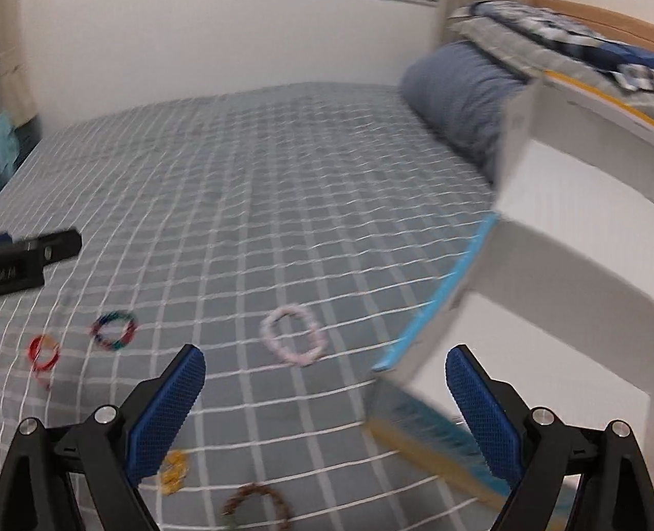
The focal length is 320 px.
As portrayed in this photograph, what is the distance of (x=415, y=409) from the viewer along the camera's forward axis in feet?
0.58

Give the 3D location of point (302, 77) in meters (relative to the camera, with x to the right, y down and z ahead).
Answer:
(-0.092, -0.686, 1.012)

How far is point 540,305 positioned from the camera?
0.31m

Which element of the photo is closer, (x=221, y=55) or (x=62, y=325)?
(x=62, y=325)

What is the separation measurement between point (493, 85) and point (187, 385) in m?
0.79

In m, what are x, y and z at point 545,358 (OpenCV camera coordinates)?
(0.255, 0.108, 0.295)

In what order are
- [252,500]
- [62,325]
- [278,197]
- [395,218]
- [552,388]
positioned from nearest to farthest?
[252,500], [552,388], [62,325], [395,218], [278,197]

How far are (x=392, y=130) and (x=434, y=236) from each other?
0.51 meters

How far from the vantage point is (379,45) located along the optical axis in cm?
96.1

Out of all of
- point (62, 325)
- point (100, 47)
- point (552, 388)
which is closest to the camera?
point (552, 388)

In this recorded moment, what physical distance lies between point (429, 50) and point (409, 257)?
104.0cm

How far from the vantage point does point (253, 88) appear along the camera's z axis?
1006mm

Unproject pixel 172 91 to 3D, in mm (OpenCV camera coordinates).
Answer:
(-570, -640, 937)

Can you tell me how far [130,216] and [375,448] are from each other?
1.830ft

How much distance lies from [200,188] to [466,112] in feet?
2.06

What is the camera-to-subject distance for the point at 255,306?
1.176ft

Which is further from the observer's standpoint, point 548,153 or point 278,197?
point 278,197

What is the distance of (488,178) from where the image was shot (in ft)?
2.11

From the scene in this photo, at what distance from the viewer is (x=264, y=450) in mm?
236

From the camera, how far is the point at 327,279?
394 mm

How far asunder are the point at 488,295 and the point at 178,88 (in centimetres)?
116.5

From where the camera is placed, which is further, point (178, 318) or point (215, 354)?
point (178, 318)

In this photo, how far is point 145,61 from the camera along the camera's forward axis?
83.1 cm
